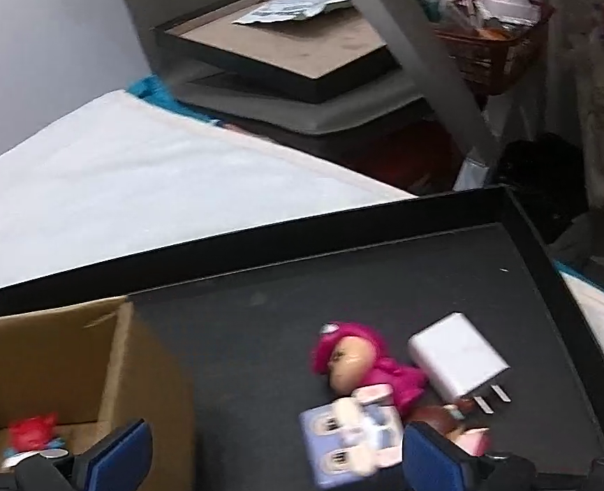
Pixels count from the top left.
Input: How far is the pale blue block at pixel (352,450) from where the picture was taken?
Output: The depth is 21.8 cm.
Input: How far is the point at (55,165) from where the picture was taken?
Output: The depth is 60.3 cm.
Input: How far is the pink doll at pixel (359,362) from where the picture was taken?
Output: The depth is 26.3 cm.
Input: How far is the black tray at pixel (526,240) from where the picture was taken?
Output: The depth is 32.5 cm.
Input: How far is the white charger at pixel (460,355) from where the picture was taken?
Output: The depth is 26.7 cm.
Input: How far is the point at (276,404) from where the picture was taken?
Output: The depth is 28.4 cm.
